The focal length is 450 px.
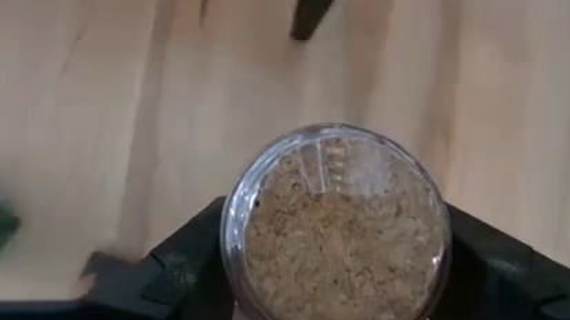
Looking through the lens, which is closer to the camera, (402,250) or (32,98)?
(402,250)

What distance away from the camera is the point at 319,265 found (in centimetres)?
7.3

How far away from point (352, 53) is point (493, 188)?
11.3 centimetres

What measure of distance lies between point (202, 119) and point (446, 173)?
0.141 meters

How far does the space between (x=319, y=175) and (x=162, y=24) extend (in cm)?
19.3

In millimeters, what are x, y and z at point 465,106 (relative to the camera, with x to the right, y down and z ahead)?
(105, -31, 260)

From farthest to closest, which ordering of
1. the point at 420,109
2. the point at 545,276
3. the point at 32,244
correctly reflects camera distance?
the point at 420,109 > the point at 32,244 > the point at 545,276

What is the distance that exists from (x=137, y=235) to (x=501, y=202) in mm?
204

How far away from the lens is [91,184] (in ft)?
0.750

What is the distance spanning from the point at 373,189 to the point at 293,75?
0.179 metres

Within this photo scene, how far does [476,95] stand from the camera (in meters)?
0.262

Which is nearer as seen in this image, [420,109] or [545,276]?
[545,276]

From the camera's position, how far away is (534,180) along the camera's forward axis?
0.265 m

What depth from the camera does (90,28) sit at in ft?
0.760

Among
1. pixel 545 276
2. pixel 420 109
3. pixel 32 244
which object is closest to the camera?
pixel 545 276

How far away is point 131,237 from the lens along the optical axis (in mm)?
230

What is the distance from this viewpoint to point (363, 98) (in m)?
0.252

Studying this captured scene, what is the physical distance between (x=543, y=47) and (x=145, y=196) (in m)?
0.248

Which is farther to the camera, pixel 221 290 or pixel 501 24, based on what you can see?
pixel 501 24

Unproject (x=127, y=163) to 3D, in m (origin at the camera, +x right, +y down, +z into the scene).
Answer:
(-0.082, 0.002, 0.232)

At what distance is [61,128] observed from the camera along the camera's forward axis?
0.746ft

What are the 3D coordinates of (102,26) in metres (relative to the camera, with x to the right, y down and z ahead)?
(-0.097, -0.071, 0.233)

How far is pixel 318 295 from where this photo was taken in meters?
0.072
